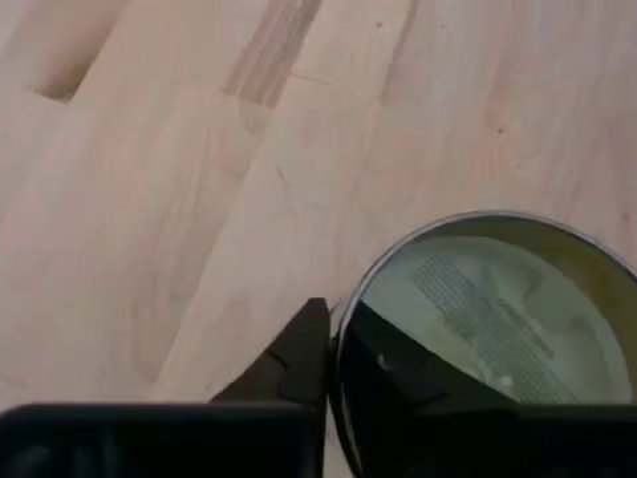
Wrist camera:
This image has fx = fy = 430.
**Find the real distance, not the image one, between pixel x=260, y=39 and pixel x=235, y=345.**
152mm

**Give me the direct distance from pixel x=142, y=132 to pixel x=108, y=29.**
65mm

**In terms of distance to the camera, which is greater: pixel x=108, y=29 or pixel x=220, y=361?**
pixel x=108, y=29

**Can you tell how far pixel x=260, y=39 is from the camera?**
218mm

